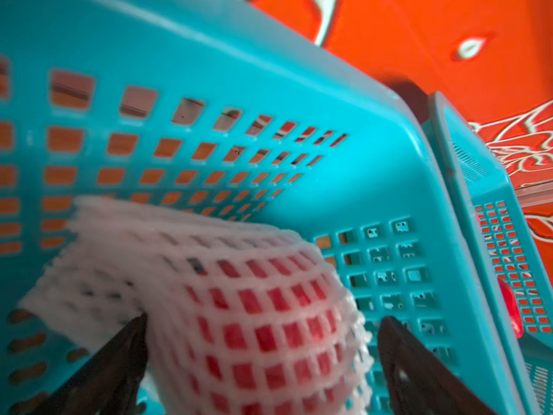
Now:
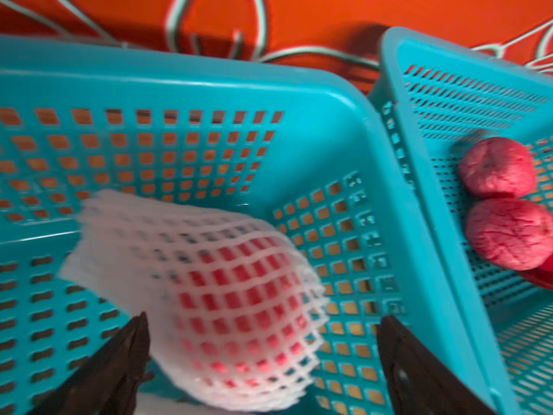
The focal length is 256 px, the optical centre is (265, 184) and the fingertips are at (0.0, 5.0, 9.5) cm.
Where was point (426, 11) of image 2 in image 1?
[452, 83]
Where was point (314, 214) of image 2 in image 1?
[339, 258]
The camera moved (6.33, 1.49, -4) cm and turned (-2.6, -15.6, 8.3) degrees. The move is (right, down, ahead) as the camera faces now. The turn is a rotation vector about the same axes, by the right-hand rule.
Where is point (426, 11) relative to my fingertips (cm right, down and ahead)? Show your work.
Same point in image 1: (452, 83)
Lens distortion: small
With the camera's turn undone = (452, 83) rotated by (2.6, 15.6, -8.3) degrees = (571, -4)
Parallax in x = 571 - 426 = 145 px
Pixels from centre = 571 - 265 = 306 px
Depth = (focal length * move right - pixels from centre * move ahead) / parallax = (256 * 6.33 - 306 * (-4)) / 145 = (1620.48 - (-1224)) / 145 = 2844.48 / 145 = 19.6 cm
Right of the camera: about 12.4 cm
Down from the camera: about -12.4 cm
From the fingertips = (right, down, depth) - fingertips = (12.4, -12.4, 19.6) - (0.0, 5.0, 9.5) = (12.4, -17.4, 10.1) cm
Would the fingertips close on that exact spot? no
